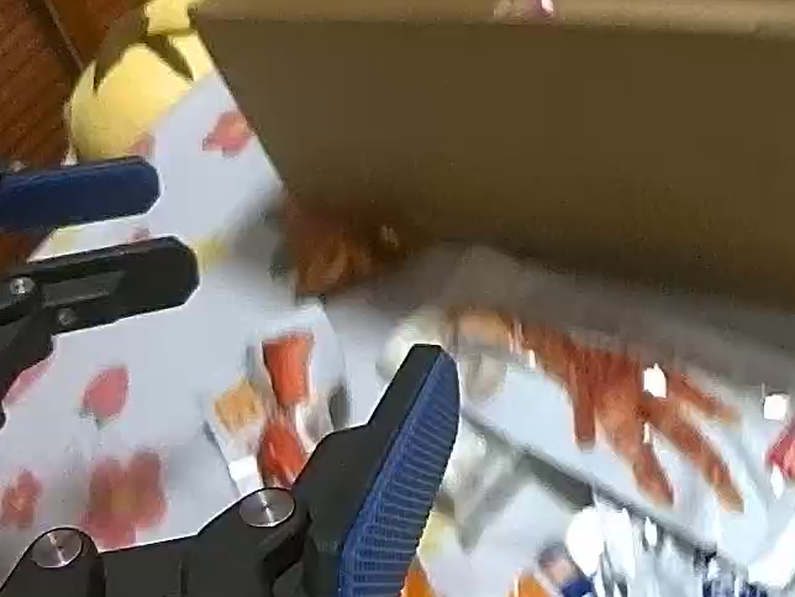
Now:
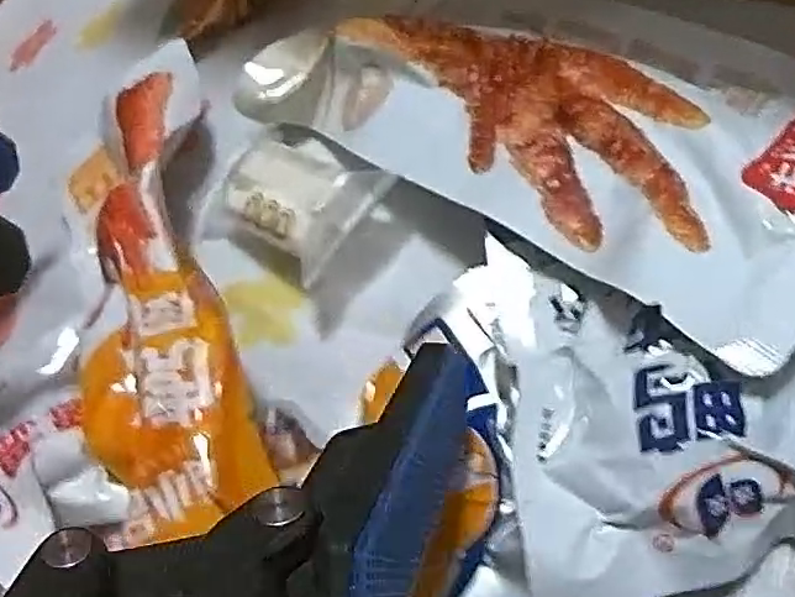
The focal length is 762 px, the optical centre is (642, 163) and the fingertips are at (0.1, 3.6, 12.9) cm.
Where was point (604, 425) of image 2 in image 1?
out of view
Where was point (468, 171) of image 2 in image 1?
[576, 447]
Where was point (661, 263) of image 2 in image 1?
[714, 520]
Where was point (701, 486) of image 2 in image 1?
out of view
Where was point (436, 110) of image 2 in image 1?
[544, 396]
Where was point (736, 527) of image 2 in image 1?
out of view
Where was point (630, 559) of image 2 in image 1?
out of view
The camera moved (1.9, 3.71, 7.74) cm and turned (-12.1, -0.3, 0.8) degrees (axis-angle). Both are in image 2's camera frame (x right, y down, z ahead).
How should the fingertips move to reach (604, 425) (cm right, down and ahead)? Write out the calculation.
In image 1: out of view, so can't triangulate
Depth by eye: about 11.5 cm
Right of the camera = (x - centre x) * depth / focal length = (604 - 642) * 11.5 / 762 = -0.6 cm
Down from the camera = (y - centre y) * depth / focal length = (425 - 163) * 11.5 / 762 = 4.0 cm
Offset = (right, down, depth) - fingertips = (-0.6, 4.0, 11.5) - (0.1, 3.6, 12.9) = (-0.7, 0.4, -1.4) cm
Between the fingers? yes
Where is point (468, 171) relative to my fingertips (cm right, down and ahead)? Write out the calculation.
In image 1: (576, 447)
Lens distortion: small
With the camera's turn undone = (576, 447) rotated by (12.1, 0.3, -0.8) degrees = (586, 275)
Disparity in x = 586 - 468 = 118 px
Pixels from centre = 586 - 642 = -56 px
Depth = (focal length * move right - pixels from centre * move ahead) / disparity = (762 * 1.9 - (-56) * 7.74) / 118 = (1447.8 - (-433.44)) / 118 = 1881.24 / 118 = 15.9 cm
Right of the camera = (x - centre x) * depth / focal length = (468 - 642) * 15.9 / 762 = -3.6 cm
Down from the camera = (y - centre y) * depth / focal length = (171 - 163) * 15.9 / 762 = 0.2 cm
Offset = (right, down, depth) - fingertips = (-3.6, 0.2, 15.9) - (0.1, 3.6, 12.9) = (-3.7, -3.4, 3.0) cm
Between the fingers? no
